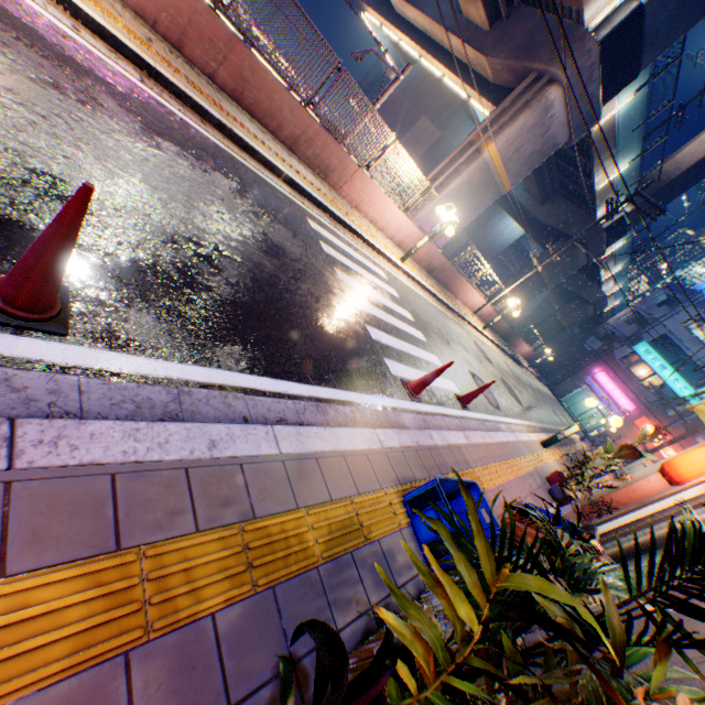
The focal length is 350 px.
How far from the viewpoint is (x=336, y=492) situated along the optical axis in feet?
8.52

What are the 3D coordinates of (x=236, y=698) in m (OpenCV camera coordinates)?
(-0.47, 1.39, 1.41)

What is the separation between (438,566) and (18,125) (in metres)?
4.17

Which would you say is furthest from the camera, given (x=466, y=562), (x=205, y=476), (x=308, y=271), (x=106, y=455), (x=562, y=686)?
(x=308, y=271)

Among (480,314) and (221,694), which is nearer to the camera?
(221,694)

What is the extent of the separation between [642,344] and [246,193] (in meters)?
42.9

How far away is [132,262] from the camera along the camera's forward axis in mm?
2793

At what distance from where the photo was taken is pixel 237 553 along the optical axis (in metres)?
1.77

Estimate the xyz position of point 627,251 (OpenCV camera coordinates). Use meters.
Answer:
(22.84, -8.38, 29.30)

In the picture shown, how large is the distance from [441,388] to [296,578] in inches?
224

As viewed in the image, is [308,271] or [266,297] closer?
[266,297]

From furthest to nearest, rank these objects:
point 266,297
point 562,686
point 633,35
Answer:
point 633,35, point 266,297, point 562,686

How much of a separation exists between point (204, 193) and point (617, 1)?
1631cm

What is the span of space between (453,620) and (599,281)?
39.4 m

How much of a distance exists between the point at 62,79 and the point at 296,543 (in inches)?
198

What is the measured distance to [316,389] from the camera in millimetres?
3666

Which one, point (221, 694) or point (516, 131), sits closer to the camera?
point (221, 694)

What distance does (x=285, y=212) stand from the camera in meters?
6.63

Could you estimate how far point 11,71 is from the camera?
10.3 ft

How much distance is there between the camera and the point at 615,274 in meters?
32.6

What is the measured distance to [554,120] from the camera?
14078 millimetres

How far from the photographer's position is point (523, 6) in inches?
558

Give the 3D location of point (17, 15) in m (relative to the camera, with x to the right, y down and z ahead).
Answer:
(-3.58, -3.59, 3.76)
